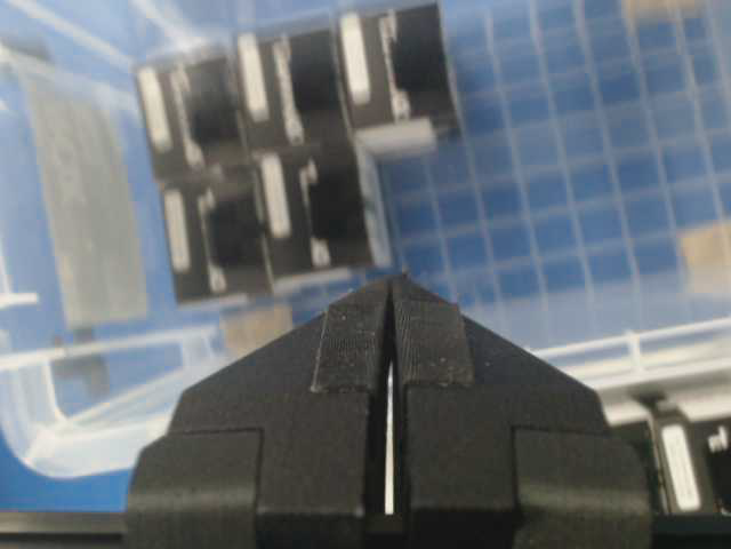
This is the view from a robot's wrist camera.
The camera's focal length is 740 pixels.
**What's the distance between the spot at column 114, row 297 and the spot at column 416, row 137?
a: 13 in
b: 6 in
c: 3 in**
b

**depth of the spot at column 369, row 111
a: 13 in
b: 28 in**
a

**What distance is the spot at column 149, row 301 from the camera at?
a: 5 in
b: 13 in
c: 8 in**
b

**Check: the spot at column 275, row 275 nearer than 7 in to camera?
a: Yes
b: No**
b

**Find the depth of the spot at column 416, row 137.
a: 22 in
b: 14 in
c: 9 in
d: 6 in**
b

